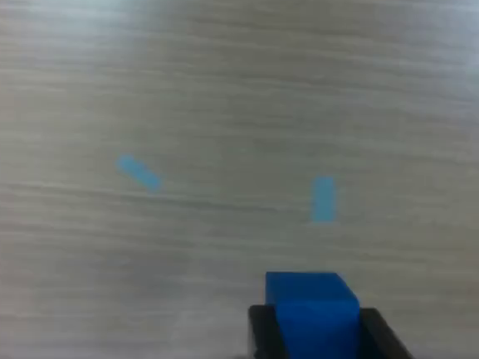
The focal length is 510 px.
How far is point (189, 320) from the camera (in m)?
0.268
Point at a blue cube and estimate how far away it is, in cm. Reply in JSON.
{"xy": [317, 308], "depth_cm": 14.8}
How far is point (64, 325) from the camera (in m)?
0.269
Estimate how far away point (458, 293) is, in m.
0.264
